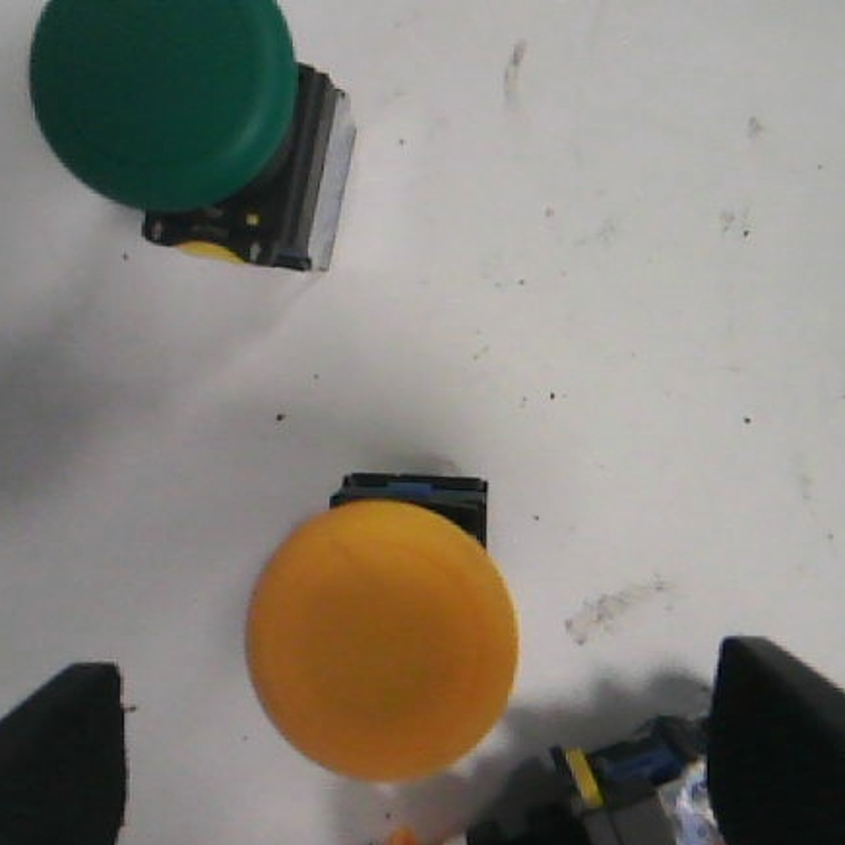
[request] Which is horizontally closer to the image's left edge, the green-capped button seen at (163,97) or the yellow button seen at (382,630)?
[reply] the green-capped button
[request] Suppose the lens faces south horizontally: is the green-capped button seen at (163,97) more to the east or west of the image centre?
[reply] east
